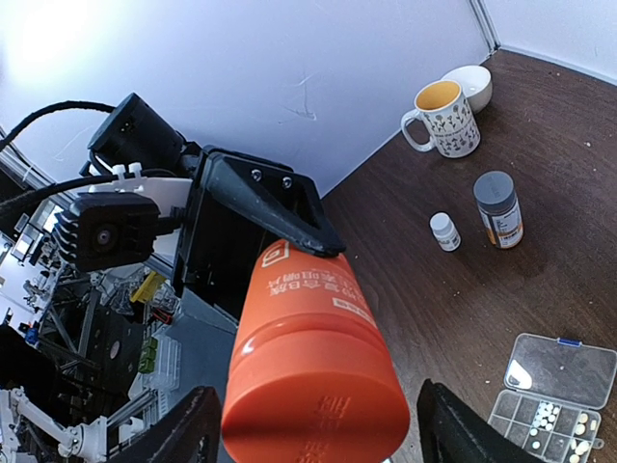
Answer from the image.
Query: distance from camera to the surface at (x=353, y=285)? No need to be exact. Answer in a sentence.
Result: Seen from the camera, the surface at (x=353, y=285) lies at a depth of 12 centimetres.
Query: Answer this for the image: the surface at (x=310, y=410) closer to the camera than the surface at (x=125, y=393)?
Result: Yes.
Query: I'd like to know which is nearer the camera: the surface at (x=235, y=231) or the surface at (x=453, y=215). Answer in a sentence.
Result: In the comparison between the surface at (x=235, y=231) and the surface at (x=453, y=215), the closer to the camera is the surface at (x=235, y=231).
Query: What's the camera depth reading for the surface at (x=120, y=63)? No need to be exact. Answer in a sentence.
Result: Judging by eye, the surface at (x=120, y=63) is 49 centimetres from the camera.
